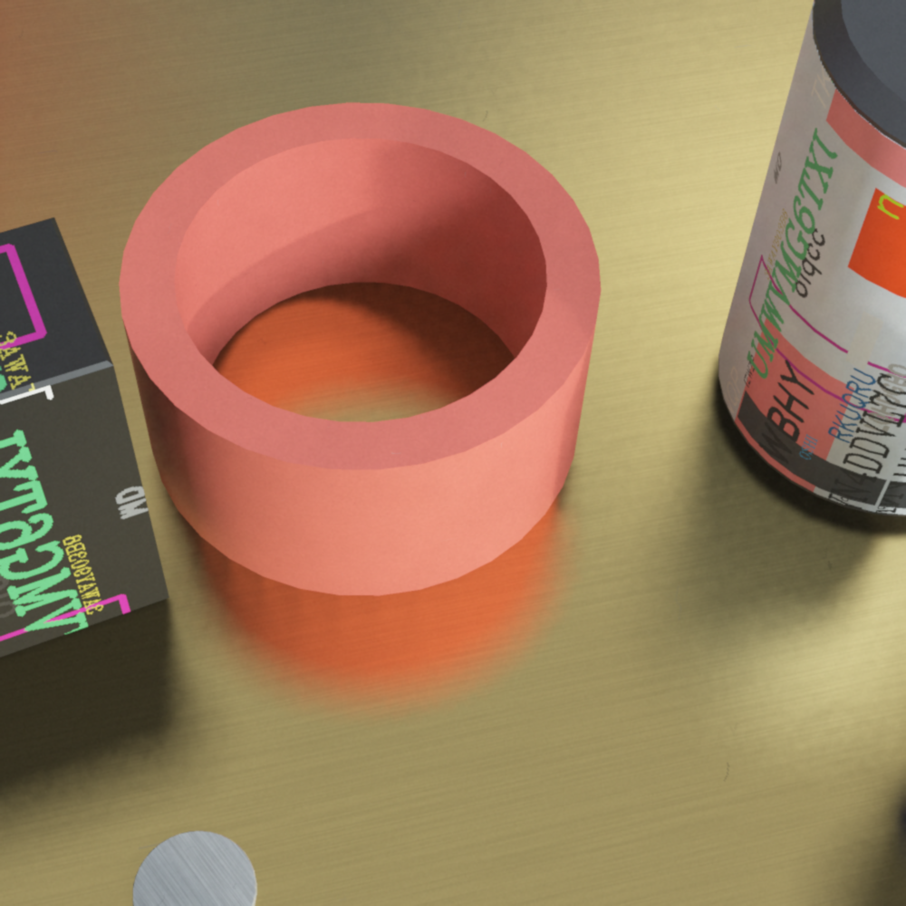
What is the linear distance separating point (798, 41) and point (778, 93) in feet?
0.074

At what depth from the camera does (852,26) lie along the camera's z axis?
278mm

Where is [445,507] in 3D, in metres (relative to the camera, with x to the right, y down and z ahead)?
(-0.002, 0.011, 0.314)

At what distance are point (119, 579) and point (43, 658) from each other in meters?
0.024

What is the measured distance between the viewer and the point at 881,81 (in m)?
0.271

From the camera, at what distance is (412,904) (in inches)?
11.80

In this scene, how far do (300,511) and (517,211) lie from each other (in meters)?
0.081

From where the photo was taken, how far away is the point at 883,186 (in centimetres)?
27.8

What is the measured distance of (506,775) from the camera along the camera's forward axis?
0.315 m

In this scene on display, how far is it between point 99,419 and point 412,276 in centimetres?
12.2

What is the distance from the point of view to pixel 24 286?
0.276m

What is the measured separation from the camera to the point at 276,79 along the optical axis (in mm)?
425

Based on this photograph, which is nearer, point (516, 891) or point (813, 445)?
point (516, 891)

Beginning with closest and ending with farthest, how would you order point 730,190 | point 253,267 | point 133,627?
1. point 133,627
2. point 253,267
3. point 730,190

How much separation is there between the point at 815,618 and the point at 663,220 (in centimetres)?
11.5

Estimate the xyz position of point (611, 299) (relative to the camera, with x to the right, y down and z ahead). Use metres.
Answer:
(0.038, -0.037, 0.385)

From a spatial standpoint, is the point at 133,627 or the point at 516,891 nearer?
the point at 516,891

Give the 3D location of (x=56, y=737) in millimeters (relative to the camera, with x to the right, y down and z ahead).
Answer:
(-79, 57, 317)

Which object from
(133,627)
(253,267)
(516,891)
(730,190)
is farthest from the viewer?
(730,190)

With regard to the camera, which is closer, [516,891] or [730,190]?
[516,891]

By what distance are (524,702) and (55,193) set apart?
0.179 meters

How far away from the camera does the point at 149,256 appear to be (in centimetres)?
32.5

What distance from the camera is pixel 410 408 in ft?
1.197
